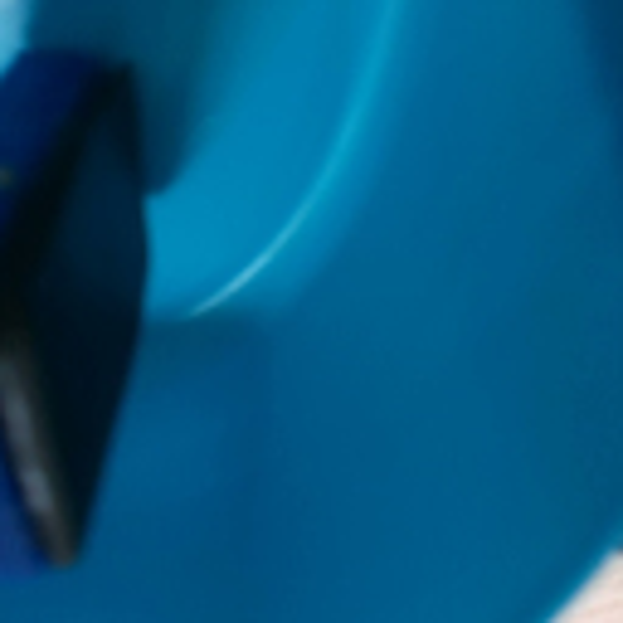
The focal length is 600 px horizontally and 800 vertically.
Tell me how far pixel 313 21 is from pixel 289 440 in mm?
41

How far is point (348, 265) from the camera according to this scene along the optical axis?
0.275 feet

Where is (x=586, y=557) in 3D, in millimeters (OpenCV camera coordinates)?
(25, 17, 56)

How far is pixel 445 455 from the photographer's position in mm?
70

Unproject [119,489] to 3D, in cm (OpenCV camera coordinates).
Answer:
(-2.7, 1.9, 8.4)

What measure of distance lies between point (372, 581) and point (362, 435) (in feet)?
0.044

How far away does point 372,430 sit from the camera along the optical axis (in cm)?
7.7

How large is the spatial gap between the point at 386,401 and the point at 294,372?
15 mm

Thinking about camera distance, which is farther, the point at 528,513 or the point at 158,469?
the point at 158,469

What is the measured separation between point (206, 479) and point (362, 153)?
0.131ft

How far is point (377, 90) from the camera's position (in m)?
0.076

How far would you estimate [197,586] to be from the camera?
0.259 ft

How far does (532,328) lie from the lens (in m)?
0.064

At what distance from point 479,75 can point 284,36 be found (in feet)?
0.076

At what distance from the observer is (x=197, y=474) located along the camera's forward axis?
8.5 cm

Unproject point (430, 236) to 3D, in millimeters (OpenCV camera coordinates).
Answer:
(15, -7, 76)

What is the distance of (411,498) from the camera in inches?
2.82

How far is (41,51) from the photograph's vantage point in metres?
0.071
